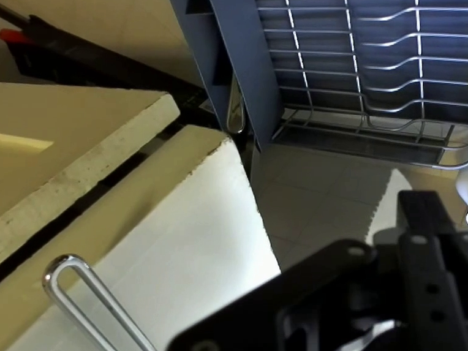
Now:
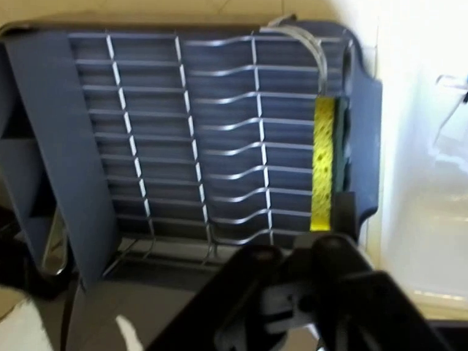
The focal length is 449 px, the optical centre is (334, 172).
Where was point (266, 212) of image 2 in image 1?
[419, 81]
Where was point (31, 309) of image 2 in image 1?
[232, 147]
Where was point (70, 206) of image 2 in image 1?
[243, 76]
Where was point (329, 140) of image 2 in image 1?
out of view
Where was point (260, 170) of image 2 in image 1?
[414, 37]
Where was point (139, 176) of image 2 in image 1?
[297, 49]
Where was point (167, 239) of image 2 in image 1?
[323, 109]
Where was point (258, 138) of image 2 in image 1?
[412, 3]
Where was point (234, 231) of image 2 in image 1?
[386, 102]
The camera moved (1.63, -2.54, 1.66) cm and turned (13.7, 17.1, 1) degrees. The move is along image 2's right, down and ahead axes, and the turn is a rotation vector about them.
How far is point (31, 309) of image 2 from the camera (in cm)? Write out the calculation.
Same point in image 1: (232, 147)
Lens distortion: small
With the camera's turn undone = (232, 147) rotated by (-13.7, -17.1, -1) degrees = (72, 263)
Disparity in y = 263 - 309 = -46 px
Pixels from centre = 263 - 172 = 91 px
Depth = (focal length * move down - pixels from centre * move ahead) / disparity = (449 * (-2.54) - 91 * 1.66) / (-46) = (-1140.46 - 151.06) / (-46) = -1291.52 / (-46) = 28.1 cm
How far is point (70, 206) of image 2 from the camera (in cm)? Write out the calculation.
Same point in image 1: (243, 76)
Lens distortion: small
With the camera's turn undone = (243, 76) rotated by (-13.7, -17.1, -1) degrees = (92, 184)
Disparity in x = 92 - 70 = 22 px
Pixels from centre = 92 - 334 = -242 px
Depth = (focal length * move right - pixels from centre * move ahead) / disparity = (449 * 1.63 - (-242) * 1.66) / 22 = (731.87 - (-401.72)) / 22 = 1133.59 / 22 = 51.5 cm
